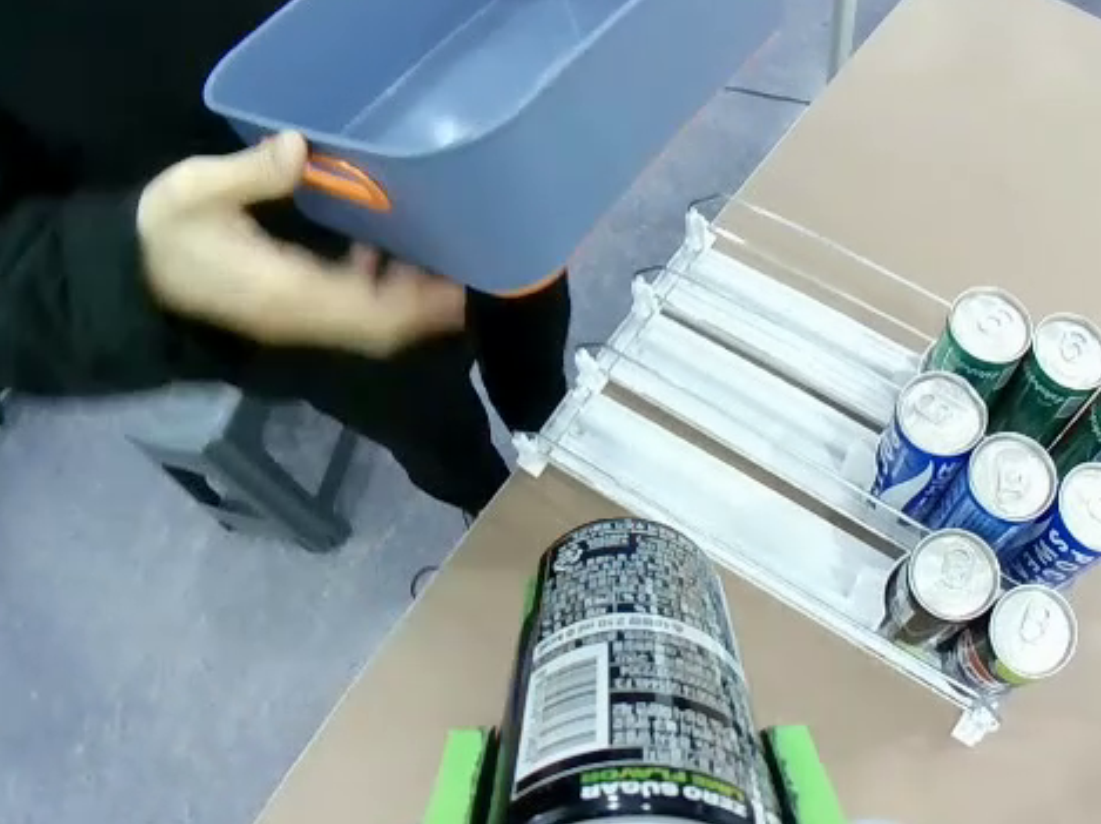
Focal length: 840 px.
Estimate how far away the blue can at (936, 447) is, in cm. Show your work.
True span ≈ 4.8 cm
Edge pixels: (889, 424), (965, 462)
Apparent span = √((965 − 889)² + (462 − 424)²) = 85 px
Depth = focal length × true span / apparent span = 840 × 4.8 / 85 = 47.4 cm
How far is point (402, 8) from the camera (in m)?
0.424
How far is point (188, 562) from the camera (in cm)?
161.7
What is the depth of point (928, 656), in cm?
52.7
